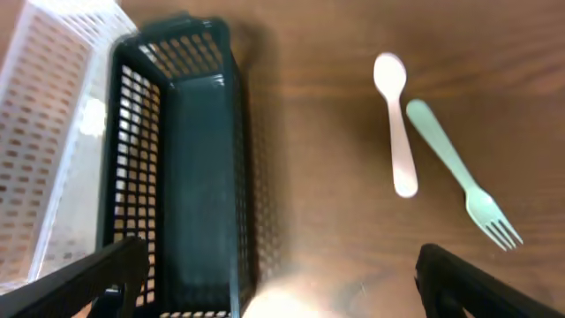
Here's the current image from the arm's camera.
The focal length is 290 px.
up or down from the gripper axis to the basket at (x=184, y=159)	Down
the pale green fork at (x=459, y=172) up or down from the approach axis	Down
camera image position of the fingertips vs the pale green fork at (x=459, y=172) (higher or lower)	Lower
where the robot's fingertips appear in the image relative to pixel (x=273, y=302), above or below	Above
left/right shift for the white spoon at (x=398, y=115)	124 mm right
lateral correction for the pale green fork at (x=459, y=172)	Right
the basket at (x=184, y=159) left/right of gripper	Left
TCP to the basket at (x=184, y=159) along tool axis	233 mm
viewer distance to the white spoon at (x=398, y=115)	304 mm
